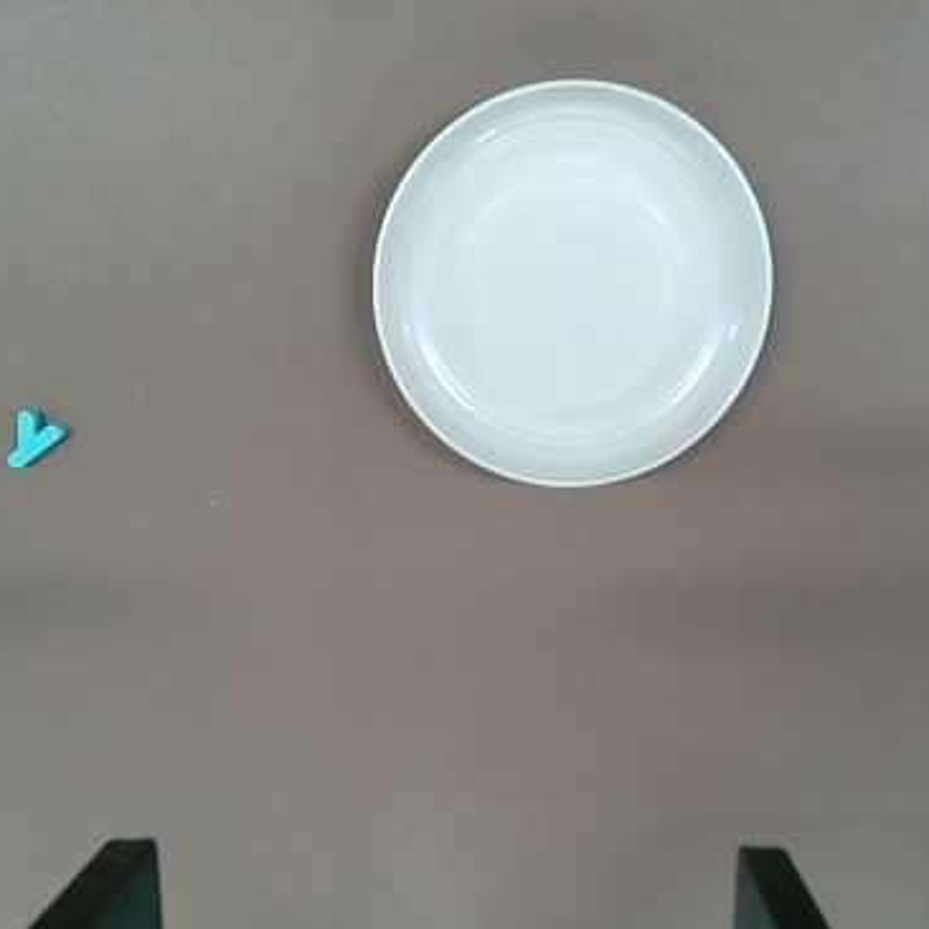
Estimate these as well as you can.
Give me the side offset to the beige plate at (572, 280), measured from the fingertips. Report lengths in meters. It's 0.04 meters to the right.
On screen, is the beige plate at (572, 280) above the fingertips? Yes.
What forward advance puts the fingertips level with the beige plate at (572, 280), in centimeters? About 36 centimeters, forward only.
